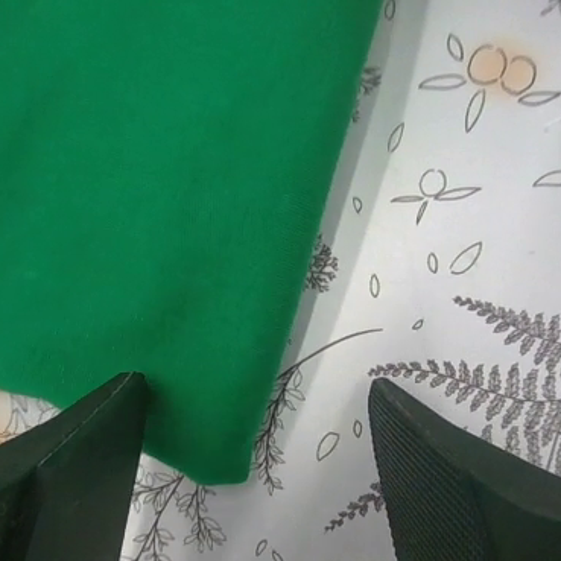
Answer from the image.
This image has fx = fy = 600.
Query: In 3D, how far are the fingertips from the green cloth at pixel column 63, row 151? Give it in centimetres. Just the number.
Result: 7.9
